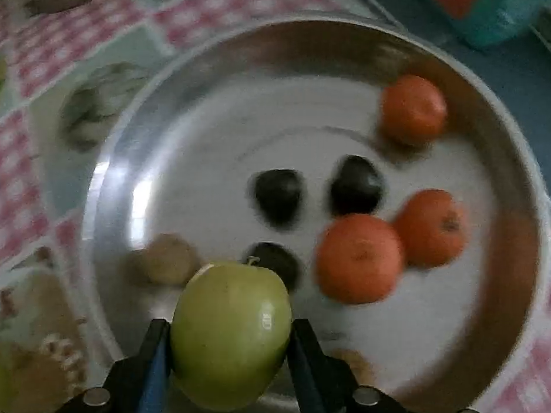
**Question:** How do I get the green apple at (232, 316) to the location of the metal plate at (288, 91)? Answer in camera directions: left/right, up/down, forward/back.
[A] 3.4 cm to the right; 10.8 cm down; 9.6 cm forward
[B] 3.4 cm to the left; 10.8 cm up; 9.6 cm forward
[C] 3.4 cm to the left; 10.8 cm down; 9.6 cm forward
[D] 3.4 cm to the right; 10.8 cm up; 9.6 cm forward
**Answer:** D

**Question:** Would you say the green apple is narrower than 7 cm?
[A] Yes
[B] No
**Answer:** A

